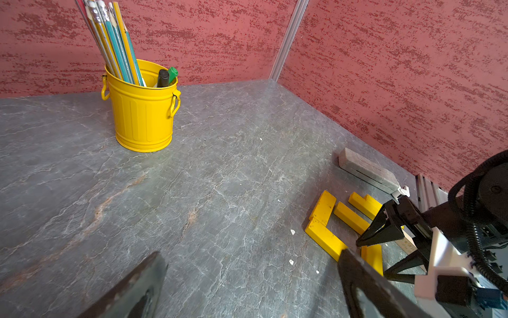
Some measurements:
which way to nudge the arm for the bucket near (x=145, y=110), left or right

left

Would the gripper still be short of the bucket after advancing 10 cm in the direction it points? Yes or no?

yes

tell me up or down in the wrist image to point at the bucket

up

